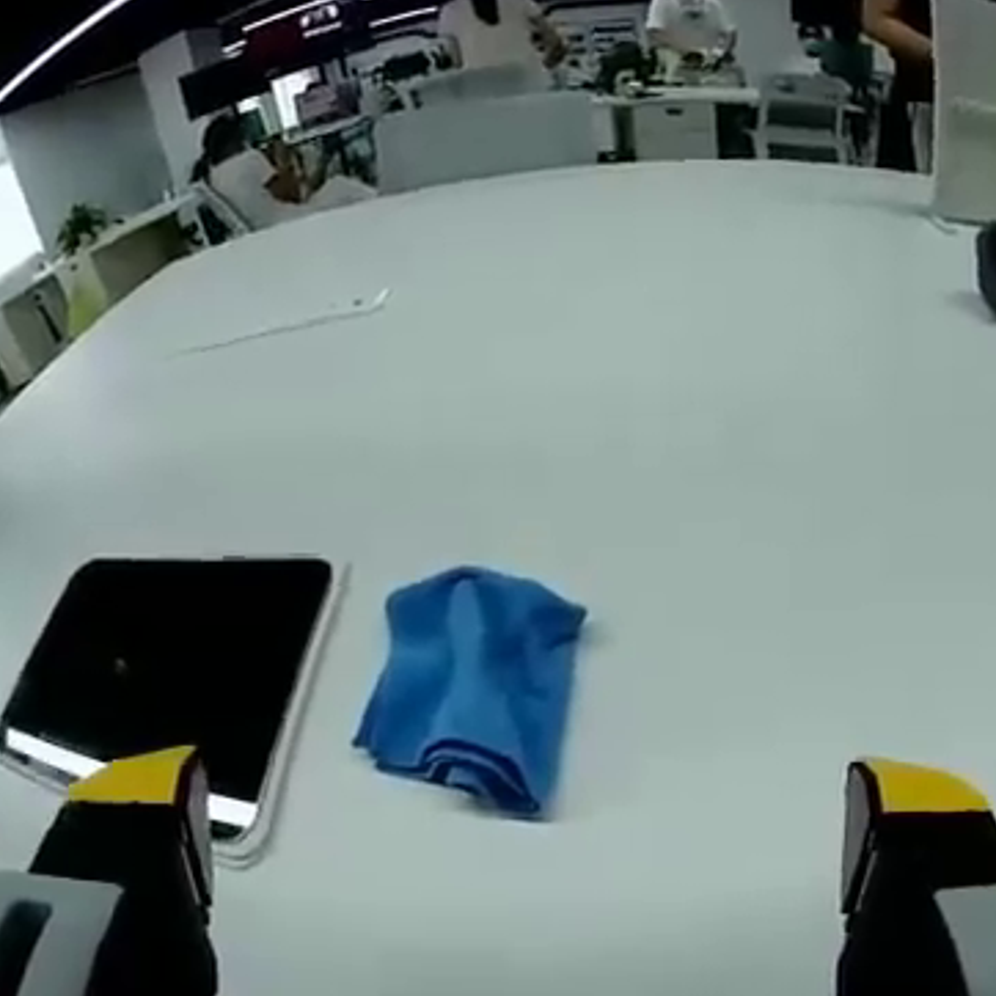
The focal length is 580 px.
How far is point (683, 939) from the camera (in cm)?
14.5
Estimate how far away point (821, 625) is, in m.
0.22
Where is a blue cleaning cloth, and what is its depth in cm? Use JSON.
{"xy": [469, 705], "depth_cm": 19.9}
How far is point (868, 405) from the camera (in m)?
0.32
